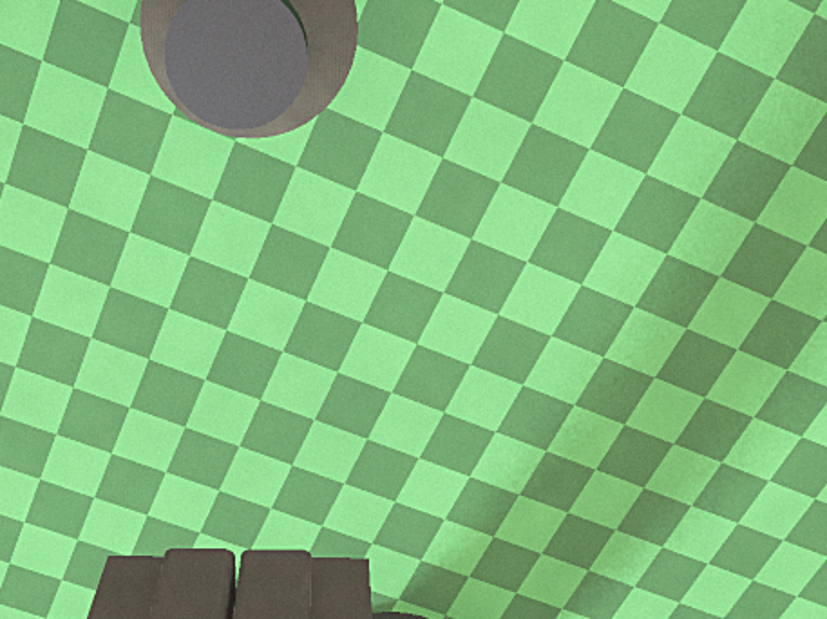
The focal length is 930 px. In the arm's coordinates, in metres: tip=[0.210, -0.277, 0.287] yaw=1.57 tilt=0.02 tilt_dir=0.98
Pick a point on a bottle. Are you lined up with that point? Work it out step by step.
Bottle: pixel (247, 24)
Spot straight below the gripper: (289, 123)
Gap right in the picture: about -0.005 m
Gap up in the picture: about 0.053 m
Picture right, in the arm's axes = (cos(yaw), sin(yaw)) = (cos(1.57), sin(1.57)) = (0.001, 1.000)
Picture up, in the arm's axes = (-sin(yaw), cos(yaw)) = (-1.000, 0.001)
Move = gap right * picture right + gap up * picture up = -0.005 * (0.001, 1.000) + 0.053 * (-1.000, 0.001) = (-0.053, -0.005) m
Target = tip + move = (0.210, -0.277) + (-0.053, -0.005) = (0.157, -0.282) m
Length of the move = sqrt((-0.053)^2 + (-0.005)^2) = 0.053 m
Lined up (within 0.02 m)? 0.053 >= 0.02, so no
